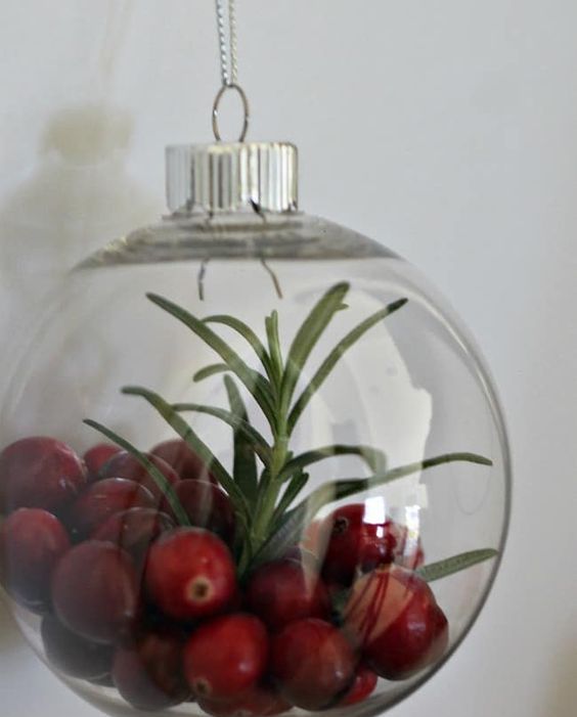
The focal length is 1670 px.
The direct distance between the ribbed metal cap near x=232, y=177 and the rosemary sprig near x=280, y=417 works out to 0.040 metres.
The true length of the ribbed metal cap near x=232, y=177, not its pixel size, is 0.021 metres.
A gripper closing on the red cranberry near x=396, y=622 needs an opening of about 0.016 metres.
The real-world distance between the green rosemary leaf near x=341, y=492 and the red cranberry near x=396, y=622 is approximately 0.021 metres.
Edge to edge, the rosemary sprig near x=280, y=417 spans 0.060 metres.
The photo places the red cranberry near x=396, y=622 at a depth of 0.253 metres.
